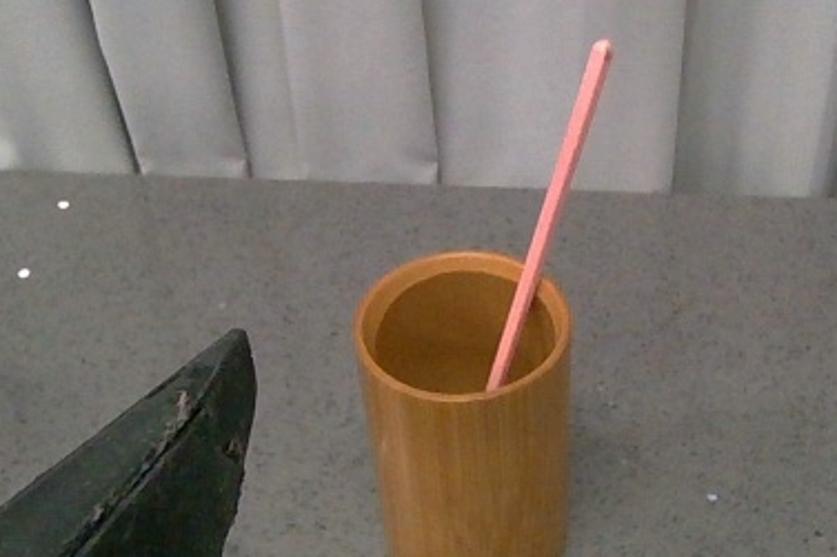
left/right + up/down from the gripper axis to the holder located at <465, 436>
Left 3.0 centimeters, down 16.8 centimeters.

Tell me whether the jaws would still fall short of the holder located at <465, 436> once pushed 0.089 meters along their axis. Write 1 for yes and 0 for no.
1

